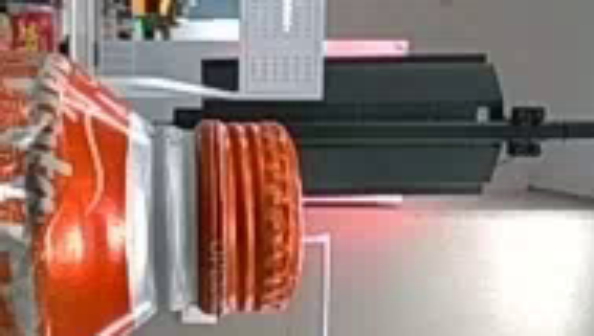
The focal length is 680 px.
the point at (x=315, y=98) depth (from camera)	5.4 feet
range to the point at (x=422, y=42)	15.7 feet
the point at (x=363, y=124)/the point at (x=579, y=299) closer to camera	the point at (x=363, y=124)
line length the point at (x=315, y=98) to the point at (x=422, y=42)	10.8 feet
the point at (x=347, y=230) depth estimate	8.0 feet
